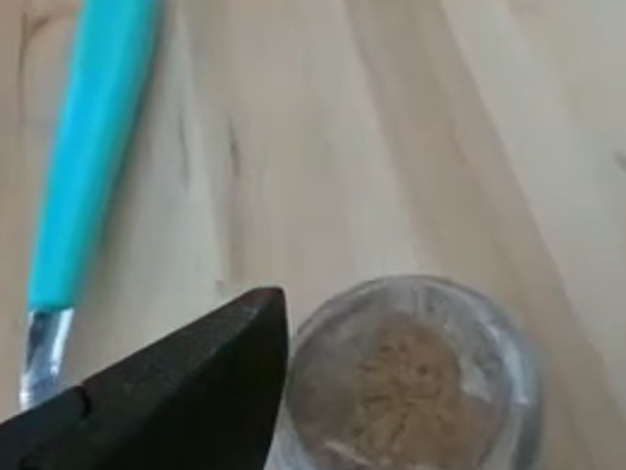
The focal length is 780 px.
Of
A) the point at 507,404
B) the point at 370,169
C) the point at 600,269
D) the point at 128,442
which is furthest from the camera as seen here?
the point at 370,169

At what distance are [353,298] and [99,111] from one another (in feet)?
0.353

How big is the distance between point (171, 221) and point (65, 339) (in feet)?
0.113

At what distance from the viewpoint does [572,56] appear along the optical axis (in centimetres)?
19.3

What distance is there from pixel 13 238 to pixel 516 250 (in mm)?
117

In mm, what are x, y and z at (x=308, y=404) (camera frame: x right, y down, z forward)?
(0, 23, 109)

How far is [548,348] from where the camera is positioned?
0.159m

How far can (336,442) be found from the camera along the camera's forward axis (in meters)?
0.106

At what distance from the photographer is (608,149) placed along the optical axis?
0.584ft

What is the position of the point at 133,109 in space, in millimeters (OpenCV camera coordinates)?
(-44, -32, 204)

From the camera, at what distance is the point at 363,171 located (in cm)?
18.8

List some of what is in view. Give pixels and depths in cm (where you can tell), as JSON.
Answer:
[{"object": "teal-handled spoon", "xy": [94, 104], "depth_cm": 20.0}, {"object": "small glass jar", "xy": [411, 420]}]

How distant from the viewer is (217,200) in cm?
19.2

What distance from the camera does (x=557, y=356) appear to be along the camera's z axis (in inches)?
6.20

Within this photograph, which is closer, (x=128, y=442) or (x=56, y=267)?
(x=128, y=442)

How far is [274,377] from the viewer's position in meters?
0.107

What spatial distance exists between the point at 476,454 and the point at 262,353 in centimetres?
3.0

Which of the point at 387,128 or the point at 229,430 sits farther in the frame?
the point at 387,128
